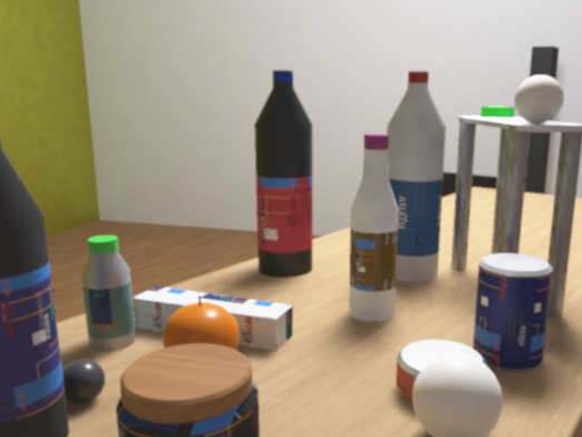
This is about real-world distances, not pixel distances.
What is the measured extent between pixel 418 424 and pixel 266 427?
13.3cm

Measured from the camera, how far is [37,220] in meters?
0.444

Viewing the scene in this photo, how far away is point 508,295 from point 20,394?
17.25 inches

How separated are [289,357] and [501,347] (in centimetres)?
22.5

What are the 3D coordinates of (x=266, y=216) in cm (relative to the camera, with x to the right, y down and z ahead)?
(-3.7, -0.3, 89.1)

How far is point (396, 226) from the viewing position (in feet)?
2.324

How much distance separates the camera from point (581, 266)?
0.937 meters

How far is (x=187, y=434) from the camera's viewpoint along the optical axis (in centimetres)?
32.9

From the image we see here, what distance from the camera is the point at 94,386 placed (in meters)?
0.532

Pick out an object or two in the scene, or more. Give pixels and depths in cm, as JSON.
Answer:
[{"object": "ball", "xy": [83, 381], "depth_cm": 52.6}]

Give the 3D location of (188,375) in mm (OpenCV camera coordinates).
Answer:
(-62, 97, 357)

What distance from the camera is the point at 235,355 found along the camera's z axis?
0.383 metres

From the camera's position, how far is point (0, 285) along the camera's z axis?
42.5cm

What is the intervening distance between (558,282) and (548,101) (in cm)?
22.8

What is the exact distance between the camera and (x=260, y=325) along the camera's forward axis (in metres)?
0.642
